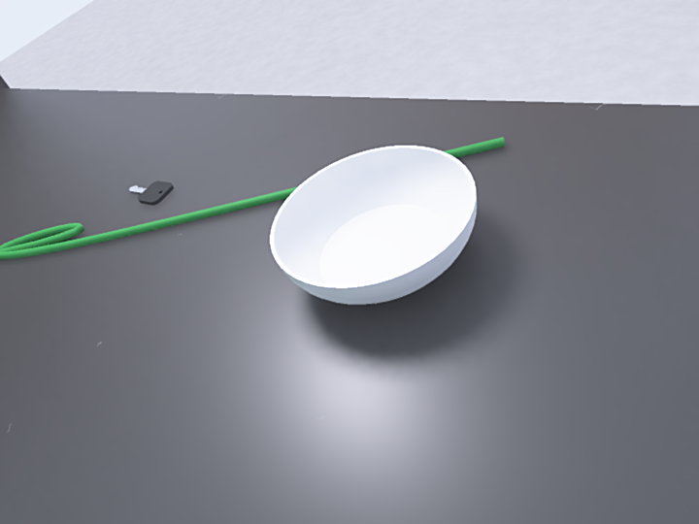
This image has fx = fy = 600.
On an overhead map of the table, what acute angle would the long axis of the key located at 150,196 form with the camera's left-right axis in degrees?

~31 deg.

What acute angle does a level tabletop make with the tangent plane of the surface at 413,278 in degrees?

~81 deg.

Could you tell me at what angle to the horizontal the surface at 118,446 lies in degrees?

~0 deg.

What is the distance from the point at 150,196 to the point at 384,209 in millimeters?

~233 mm.

